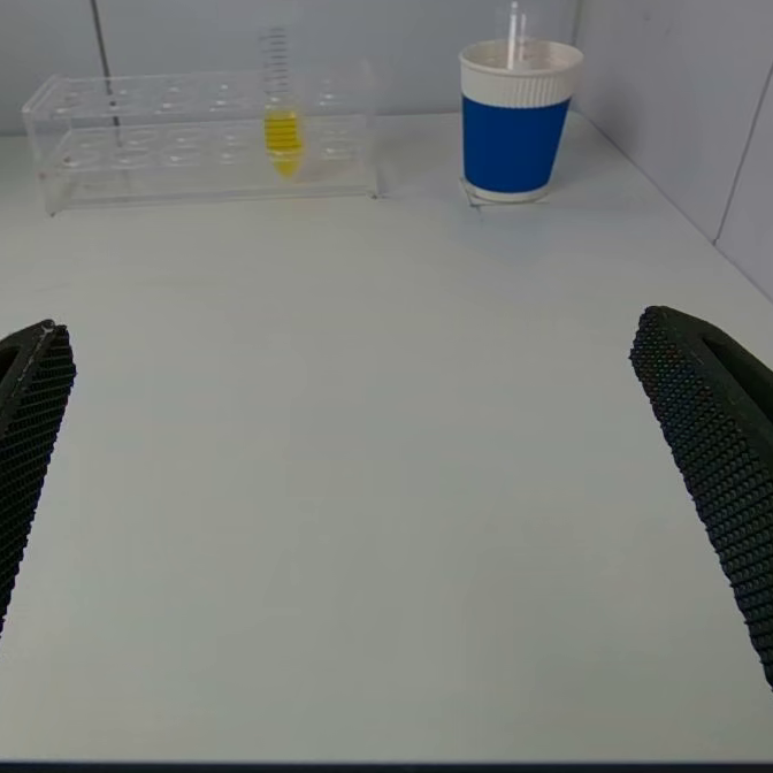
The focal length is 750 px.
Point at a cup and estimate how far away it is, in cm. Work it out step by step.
Location: (517, 90)
Opposite edges: (521, 43), (521, 200)
Apparent span = 200 − 43 = 157 px
Actual span ≈ 10.5 cm
Distance = focal length × actual span / apparent span = 750 × 10.5 / 157 = 50.2 cm
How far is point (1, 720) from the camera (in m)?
0.232
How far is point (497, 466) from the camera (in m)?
0.312
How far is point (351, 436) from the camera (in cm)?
33.0
